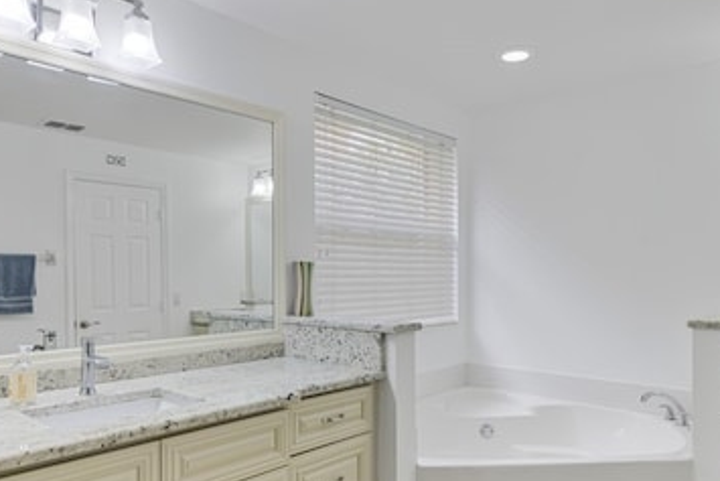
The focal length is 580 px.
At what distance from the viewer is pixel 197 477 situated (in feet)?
5.07

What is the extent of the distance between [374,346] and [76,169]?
1.22m

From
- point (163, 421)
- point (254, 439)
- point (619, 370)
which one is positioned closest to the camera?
point (163, 421)

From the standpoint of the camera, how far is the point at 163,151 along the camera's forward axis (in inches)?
88.4

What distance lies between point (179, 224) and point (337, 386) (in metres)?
0.89

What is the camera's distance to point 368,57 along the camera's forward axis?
2955mm

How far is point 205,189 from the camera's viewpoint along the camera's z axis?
7.75 feet

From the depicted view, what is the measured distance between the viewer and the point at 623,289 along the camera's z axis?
10.4ft

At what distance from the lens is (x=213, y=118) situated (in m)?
2.41

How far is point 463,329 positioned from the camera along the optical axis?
12.3ft

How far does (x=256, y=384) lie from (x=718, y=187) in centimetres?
247

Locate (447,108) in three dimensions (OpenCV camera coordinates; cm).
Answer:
(54, -80, 368)

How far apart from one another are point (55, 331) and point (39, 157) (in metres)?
0.57

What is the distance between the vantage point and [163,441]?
1.47 m

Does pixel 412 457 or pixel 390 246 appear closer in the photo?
pixel 412 457

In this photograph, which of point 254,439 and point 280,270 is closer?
point 254,439

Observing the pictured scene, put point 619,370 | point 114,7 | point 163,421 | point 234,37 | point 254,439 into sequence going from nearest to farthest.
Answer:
point 163,421 → point 254,439 → point 114,7 → point 234,37 → point 619,370

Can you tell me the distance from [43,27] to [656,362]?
3.10 meters

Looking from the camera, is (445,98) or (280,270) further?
(445,98)

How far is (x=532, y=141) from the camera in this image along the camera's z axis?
3.57m

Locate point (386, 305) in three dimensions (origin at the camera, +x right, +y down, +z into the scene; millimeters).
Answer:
(150, 378, 3278)

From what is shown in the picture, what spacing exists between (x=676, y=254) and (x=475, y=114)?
1493mm

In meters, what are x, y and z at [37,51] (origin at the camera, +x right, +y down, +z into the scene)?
(-1.02, -0.59, 1.90)
